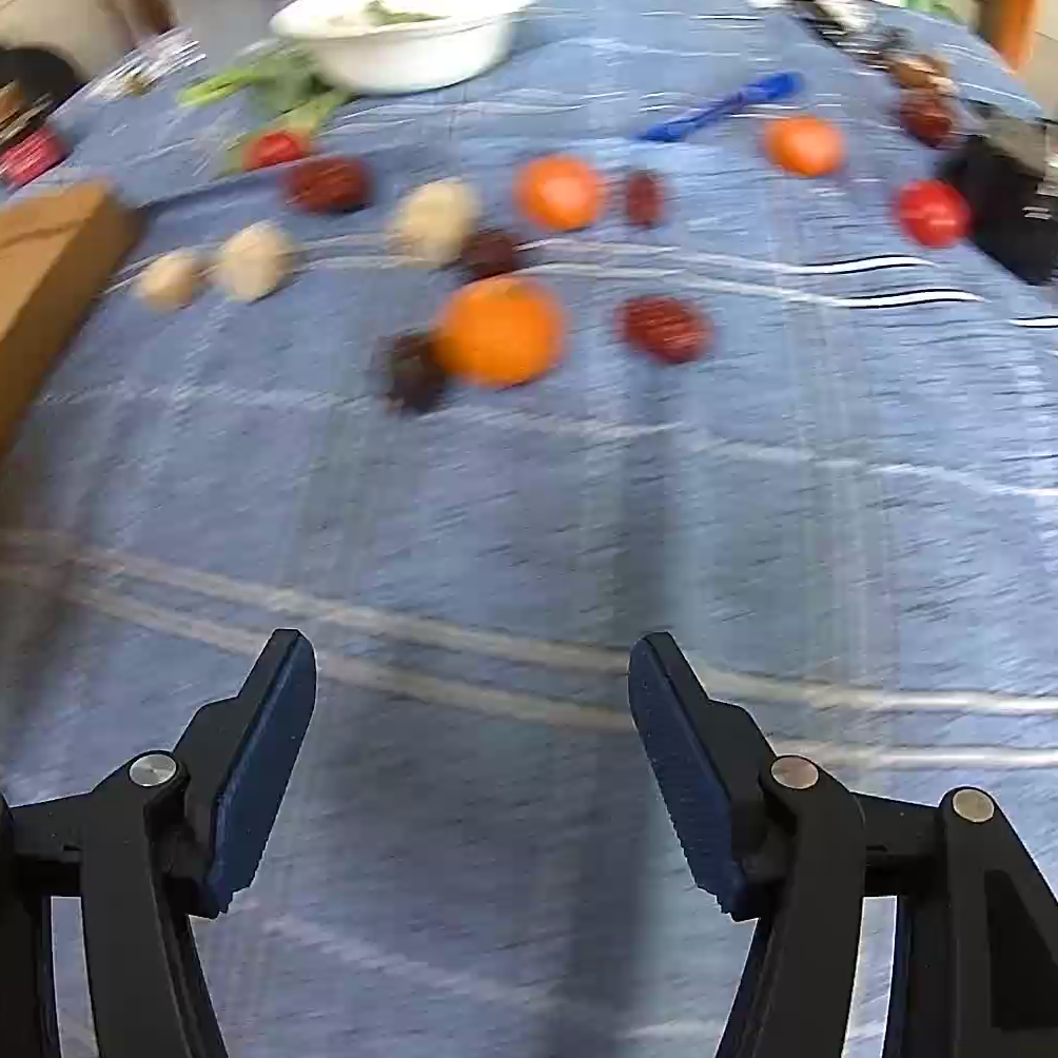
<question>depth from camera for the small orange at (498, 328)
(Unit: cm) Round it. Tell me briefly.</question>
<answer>About 19 cm.</answer>
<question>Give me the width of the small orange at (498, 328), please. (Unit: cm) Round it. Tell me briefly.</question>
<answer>Roughly 4 cm.</answer>
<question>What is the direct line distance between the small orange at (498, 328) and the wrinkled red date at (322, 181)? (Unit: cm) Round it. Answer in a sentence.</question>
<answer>The distance is about 14 cm.</answer>
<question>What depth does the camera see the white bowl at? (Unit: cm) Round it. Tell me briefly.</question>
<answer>Close to 31 cm.</answer>
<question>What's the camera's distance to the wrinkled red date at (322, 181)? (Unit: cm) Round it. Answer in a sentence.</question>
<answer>The camera is 26 cm from the wrinkled red date at (322, 181).</answer>
